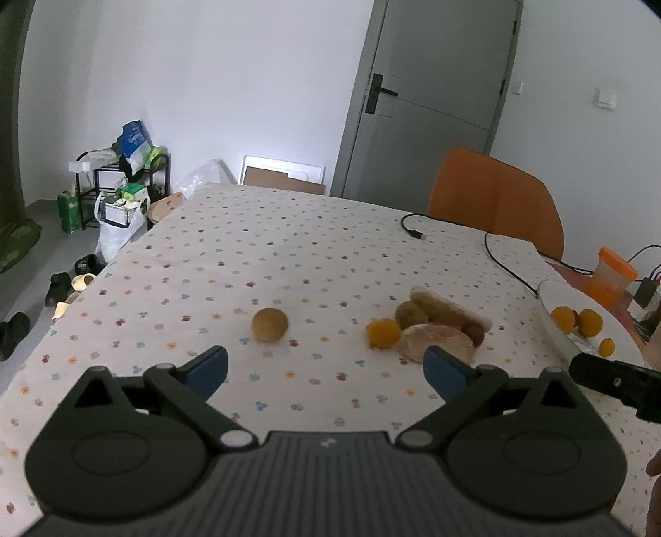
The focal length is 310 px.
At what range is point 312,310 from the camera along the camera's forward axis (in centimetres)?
27.5

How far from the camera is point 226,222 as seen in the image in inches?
15.31

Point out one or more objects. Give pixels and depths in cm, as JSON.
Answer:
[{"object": "brown round fruit", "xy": [269, 324], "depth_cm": 22.4}]

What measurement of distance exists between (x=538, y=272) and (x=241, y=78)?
5.389 feet

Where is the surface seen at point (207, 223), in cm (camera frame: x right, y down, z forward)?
(-15.9, -7.0, 37.7)

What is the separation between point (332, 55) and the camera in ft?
4.380

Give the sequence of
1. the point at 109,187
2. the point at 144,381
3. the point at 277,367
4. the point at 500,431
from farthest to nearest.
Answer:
the point at 109,187, the point at 277,367, the point at 144,381, the point at 500,431

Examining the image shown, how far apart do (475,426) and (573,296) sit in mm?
450

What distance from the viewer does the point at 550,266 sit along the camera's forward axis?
52.4 centimetres

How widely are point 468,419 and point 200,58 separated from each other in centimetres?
189.6

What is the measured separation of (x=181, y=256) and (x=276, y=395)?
0.192 meters

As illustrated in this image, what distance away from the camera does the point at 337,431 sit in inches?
6.96

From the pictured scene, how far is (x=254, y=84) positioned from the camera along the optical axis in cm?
140.2

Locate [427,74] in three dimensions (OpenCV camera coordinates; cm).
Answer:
(54.1, -111.7, 137.1)

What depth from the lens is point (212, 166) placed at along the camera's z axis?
1.474 m

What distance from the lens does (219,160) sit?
1620mm

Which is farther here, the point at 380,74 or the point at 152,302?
the point at 380,74

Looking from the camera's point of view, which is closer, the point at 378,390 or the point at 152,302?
the point at 378,390
